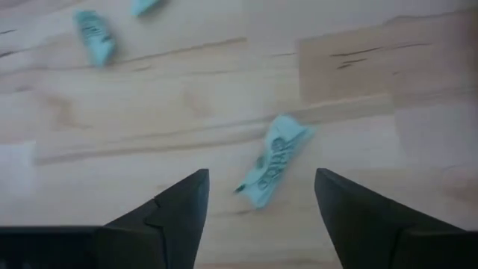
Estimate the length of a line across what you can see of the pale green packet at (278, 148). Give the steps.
Physical span ≈ 5.4 cm
Endpoints: (247, 196), (296, 122)
Span in the image = √((296 - 247)² + (196 - 122)²) = 89 px
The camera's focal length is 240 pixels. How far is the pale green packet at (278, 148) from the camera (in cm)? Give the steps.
Distance from the camera = focal length · physical span / span in the image = 240 · 5.4 / 89 = 14.6 cm
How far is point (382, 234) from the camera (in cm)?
6.4
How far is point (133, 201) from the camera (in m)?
0.173
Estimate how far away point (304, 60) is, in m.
0.157
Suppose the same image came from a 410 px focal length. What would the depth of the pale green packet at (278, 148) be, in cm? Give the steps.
Distance from the camera = focal length · physical span / span in the image = 410 · 5.4 / 89 = 24.9 cm
